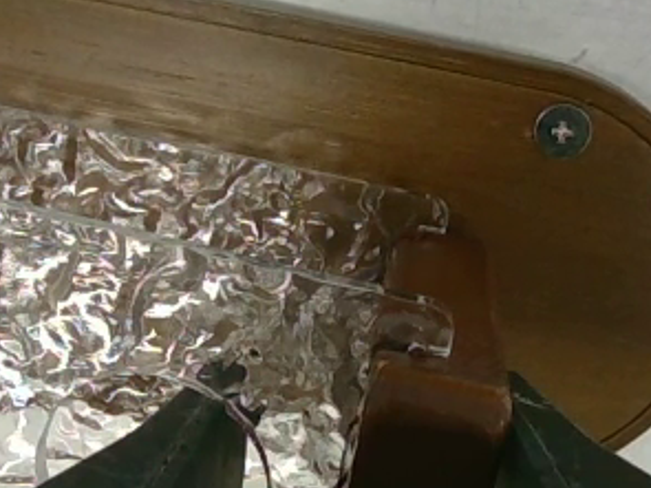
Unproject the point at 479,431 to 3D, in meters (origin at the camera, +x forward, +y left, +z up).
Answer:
(0.111, -0.020, -0.024)

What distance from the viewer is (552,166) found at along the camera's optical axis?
176 millimetres

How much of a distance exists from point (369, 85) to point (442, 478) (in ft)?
0.29

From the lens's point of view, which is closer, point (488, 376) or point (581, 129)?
point (488, 376)

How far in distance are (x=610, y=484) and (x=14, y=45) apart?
0.15m

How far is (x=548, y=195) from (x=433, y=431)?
82 millimetres

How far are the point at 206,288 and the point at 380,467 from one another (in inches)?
1.38

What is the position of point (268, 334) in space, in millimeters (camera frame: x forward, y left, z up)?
(123, 8, -13)

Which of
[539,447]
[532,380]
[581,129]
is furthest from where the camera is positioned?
[532,380]

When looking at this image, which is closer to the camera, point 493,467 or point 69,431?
point 493,467

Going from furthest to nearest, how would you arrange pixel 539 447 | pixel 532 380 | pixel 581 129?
pixel 532 380, pixel 581 129, pixel 539 447

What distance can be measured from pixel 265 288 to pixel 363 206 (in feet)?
0.18

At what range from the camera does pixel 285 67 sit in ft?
0.58

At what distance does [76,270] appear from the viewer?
0.13 m

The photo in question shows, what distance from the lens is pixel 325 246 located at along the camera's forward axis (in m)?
0.17

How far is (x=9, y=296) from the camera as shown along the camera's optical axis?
128mm

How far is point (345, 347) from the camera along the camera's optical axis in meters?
0.12

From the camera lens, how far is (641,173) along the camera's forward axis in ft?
0.57

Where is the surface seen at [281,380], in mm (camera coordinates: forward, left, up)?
(124, 6, -19)

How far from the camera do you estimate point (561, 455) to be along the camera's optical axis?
0.10 meters

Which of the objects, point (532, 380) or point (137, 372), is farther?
point (532, 380)

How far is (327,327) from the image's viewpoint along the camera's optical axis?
0.12 m
